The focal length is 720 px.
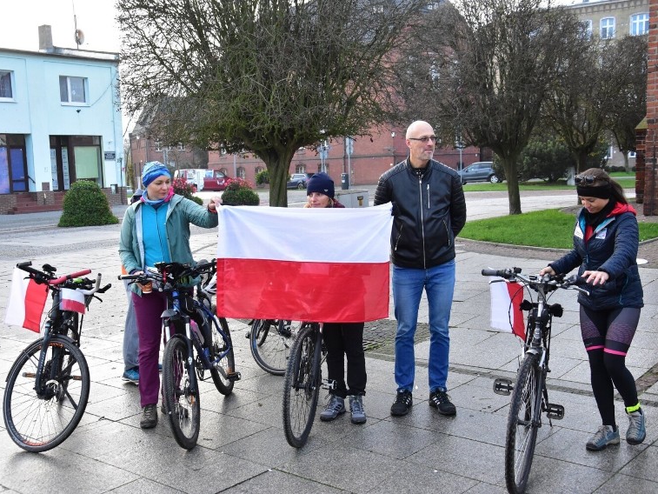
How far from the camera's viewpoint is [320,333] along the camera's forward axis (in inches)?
201

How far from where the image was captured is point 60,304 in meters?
5.09

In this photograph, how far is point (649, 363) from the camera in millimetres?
6358

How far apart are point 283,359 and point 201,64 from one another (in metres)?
5.10

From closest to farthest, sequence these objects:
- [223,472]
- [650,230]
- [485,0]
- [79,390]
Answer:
[223,472] < [79,390] < [650,230] < [485,0]

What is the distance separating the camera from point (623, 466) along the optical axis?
430 centimetres

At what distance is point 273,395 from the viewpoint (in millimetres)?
5977

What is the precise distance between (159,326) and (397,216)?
1.92 metres

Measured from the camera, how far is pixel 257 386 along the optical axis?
6.24m

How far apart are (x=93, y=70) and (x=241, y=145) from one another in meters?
31.2

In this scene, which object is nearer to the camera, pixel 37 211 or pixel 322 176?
pixel 322 176

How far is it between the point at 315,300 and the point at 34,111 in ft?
119

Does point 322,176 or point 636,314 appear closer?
point 636,314

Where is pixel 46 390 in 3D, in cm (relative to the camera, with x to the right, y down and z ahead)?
(-197, 100, 503)

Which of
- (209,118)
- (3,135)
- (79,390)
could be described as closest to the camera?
(79,390)

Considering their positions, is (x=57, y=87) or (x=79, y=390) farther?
(x=57, y=87)

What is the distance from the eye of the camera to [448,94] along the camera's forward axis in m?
20.0

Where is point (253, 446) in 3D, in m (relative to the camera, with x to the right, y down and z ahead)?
(-0.51, 1.34, 4.84)

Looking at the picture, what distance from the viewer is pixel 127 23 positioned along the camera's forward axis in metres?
10.2

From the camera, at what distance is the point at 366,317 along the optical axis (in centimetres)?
501

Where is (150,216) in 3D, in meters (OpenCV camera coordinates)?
(-1.31, -0.22, 5.30)

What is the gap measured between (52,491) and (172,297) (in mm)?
1469

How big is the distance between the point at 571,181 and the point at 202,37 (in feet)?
131
